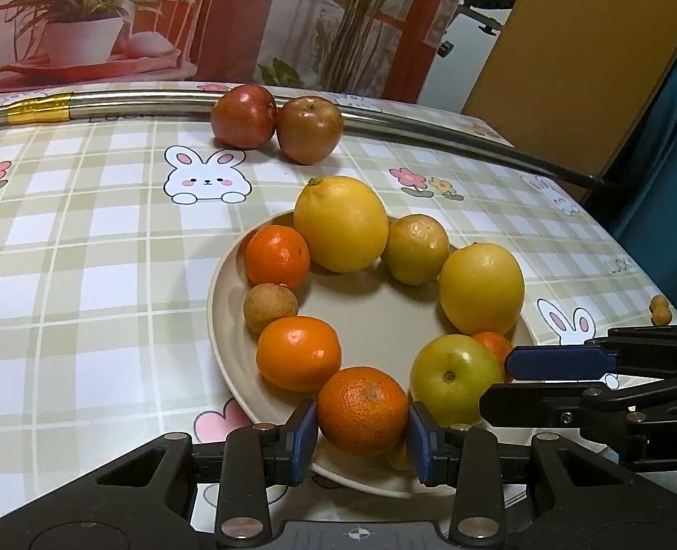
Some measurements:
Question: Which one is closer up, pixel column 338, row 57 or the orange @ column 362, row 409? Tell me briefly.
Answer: The orange @ column 362, row 409, it seems.

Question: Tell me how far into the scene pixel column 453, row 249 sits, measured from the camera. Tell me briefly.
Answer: It's roughly 26.1 centimeters from the lens.

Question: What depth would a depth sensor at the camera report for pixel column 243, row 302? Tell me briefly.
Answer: 18.8 centimeters from the camera.

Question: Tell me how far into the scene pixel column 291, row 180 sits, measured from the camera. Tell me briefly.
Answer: It's 32.8 centimeters away.

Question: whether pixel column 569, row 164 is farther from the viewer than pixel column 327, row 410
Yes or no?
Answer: Yes

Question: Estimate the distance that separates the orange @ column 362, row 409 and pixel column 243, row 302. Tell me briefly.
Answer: Approximately 9.0 centimeters.

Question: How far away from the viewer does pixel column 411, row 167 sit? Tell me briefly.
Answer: 42.0 centimeters from the camera.

